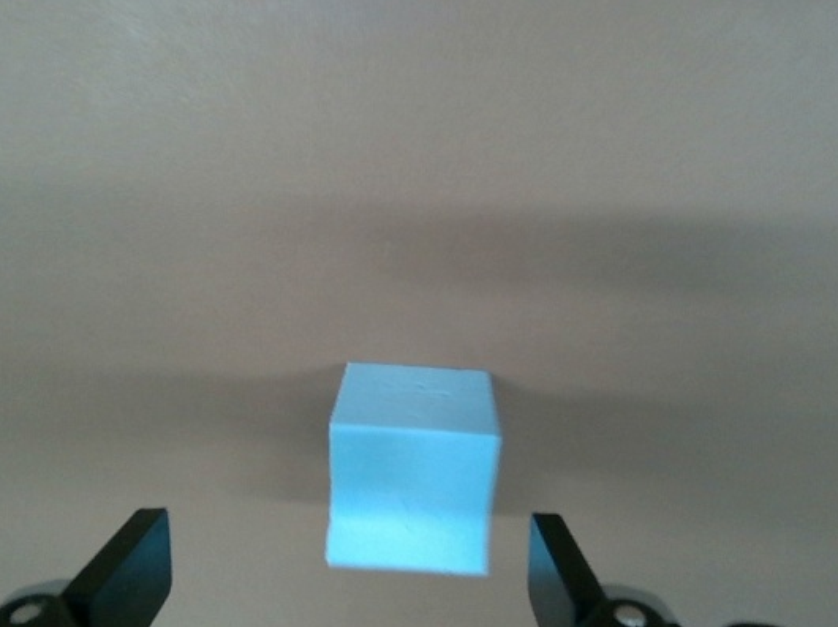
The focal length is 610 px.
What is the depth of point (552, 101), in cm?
23.9
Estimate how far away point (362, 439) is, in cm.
21.7
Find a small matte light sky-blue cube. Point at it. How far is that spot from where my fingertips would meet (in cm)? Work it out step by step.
Where the fingertips would meet: at (355, 526), depth ≈ 16.4 cm
Small matte light sky-blue cube: at (415, 435), depth ≈ 21.6 cm
Ahead = object depth - fingertip depth = 21.6 - 16.4 = 5.2 cm
Right of the fingertips ≈ 1.7 cm
Down from the fingertips ≈ -1.3 cm
Straight-line distance = √(ahead² + right² + down²) = √(5.2² + 1.7² + (-1.3)²) = 5.6 cm
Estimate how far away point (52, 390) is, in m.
0.283
